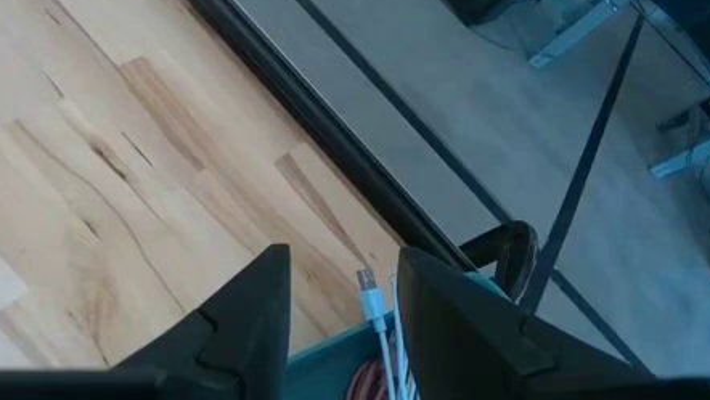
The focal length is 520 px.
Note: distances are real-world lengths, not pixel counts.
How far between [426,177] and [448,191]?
92 millimetres

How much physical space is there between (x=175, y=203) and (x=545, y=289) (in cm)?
168.2

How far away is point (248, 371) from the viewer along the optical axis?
0.203 feet

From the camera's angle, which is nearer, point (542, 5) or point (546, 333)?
point (546, 333)

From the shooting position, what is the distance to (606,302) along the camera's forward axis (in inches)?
76.38

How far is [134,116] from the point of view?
33.0 cm

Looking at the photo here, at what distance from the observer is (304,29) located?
1.903 m

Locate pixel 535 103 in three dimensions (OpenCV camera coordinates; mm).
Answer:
(808, -439, 2469)

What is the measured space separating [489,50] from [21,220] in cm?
249.8

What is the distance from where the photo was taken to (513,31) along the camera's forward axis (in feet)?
9.023

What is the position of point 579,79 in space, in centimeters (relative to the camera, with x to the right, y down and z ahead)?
(115.0, -62.8, 284.6)

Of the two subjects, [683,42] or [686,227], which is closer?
[686,227]

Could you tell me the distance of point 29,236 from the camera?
0.841 ft

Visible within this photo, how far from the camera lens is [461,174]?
1909 mm

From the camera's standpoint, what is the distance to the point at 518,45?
270.3cm

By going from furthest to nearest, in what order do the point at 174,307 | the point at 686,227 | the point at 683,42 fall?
the point at 683,42, the point at 686,227, the point at 174,307

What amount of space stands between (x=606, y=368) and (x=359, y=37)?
2091 millimetres

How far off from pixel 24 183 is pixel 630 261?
227.0cm

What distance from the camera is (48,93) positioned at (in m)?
0.304

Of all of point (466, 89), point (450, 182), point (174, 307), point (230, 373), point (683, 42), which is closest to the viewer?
point (230, 373)

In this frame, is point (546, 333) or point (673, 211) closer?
point (546, 333)

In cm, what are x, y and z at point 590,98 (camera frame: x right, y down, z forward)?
(117.5, -51.4, 277.9)

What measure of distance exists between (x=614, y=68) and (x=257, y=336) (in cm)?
352.6
